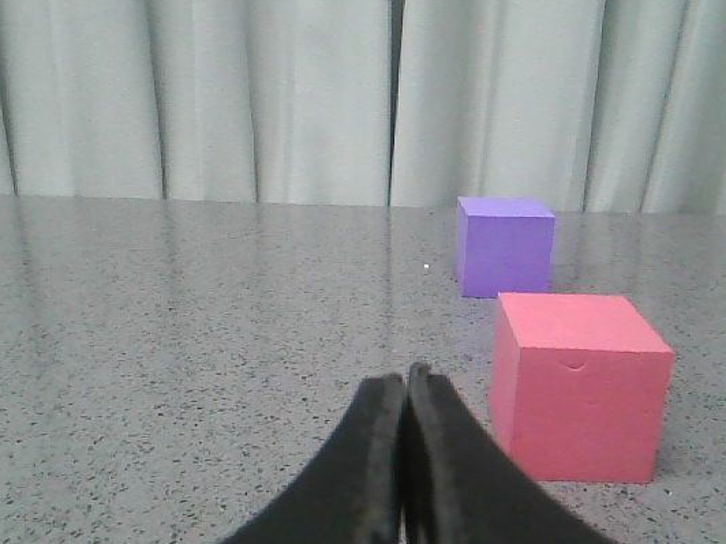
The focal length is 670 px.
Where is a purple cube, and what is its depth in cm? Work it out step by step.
Location: (504, 233)
Edge pixels: (457, 247), (550, 247)
Apparent span = 550 - 457 = 93 px
Physical span ~ 6.4 cm
Depth = focal length * physical span / apparent span = 670 * 6.4 / 93 = 46.1 cm
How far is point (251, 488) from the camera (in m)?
0.27
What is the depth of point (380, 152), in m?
0.71
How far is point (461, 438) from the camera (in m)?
0.09
